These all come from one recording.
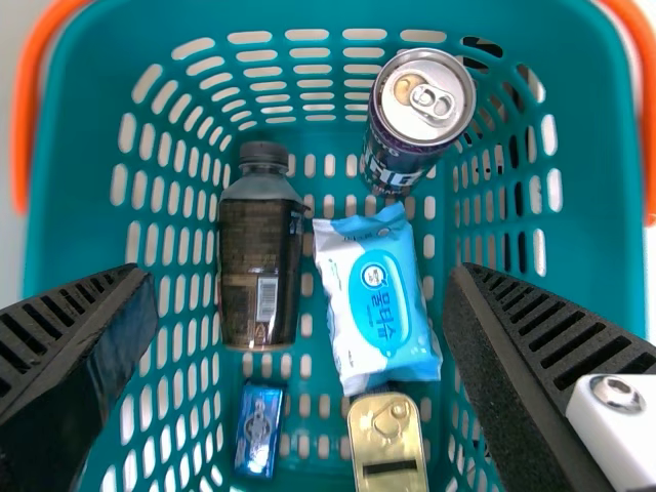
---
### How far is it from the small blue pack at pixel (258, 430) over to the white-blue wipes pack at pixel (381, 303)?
155 millimeters.

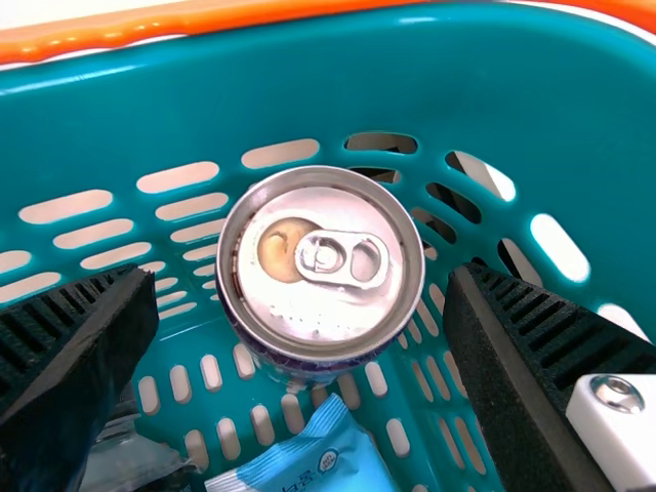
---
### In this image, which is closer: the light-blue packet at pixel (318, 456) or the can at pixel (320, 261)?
The can.

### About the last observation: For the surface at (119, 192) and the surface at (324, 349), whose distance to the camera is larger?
The surface at (119, 192).

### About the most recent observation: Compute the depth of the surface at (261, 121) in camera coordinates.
116 millimeters.

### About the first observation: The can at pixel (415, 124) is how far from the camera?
216 millimeters.

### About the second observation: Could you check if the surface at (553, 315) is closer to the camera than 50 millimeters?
No.

